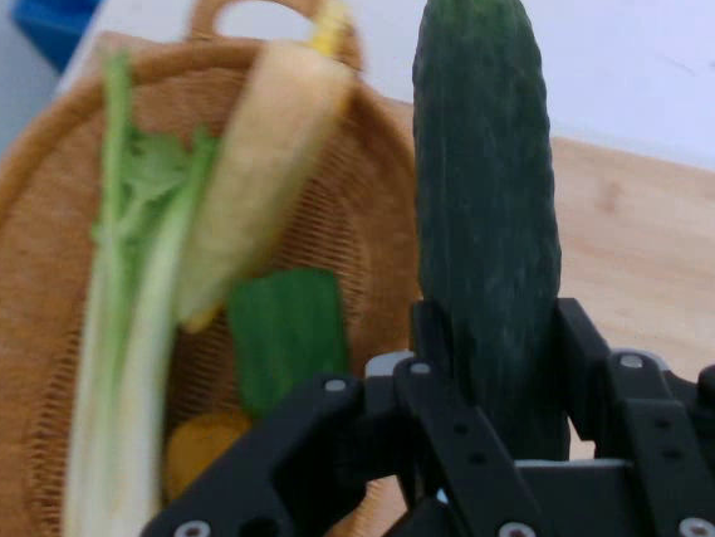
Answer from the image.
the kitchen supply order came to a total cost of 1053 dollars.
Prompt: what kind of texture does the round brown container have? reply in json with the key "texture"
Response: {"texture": "woven"}

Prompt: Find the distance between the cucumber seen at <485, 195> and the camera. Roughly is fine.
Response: 182 millimetres

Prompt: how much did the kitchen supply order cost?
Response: the kitchen supply order cost 1053 dollars.

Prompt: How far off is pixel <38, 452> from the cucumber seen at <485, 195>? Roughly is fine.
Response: 374 millimetres

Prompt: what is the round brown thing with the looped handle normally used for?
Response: holding or carrying things

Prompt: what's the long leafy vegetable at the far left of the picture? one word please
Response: celery

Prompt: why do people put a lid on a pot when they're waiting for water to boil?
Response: a lid traps the heat so the water boils faster.

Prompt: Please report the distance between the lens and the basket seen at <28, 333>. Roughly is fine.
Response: 467 millimetres

